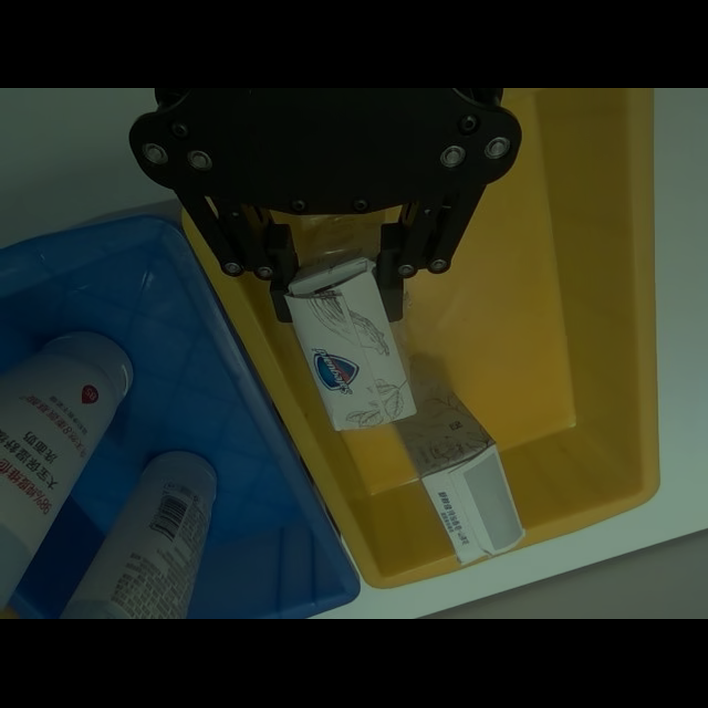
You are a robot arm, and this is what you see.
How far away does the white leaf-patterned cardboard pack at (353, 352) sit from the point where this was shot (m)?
0.154
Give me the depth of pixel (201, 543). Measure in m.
0.249
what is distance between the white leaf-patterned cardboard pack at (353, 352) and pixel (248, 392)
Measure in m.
0.065
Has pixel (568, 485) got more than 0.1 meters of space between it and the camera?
yep
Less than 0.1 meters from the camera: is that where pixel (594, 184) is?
nope
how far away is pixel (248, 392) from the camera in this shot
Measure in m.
0.195
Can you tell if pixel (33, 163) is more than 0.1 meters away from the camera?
yep
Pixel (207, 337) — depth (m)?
0.255
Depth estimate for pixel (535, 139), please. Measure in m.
0.224
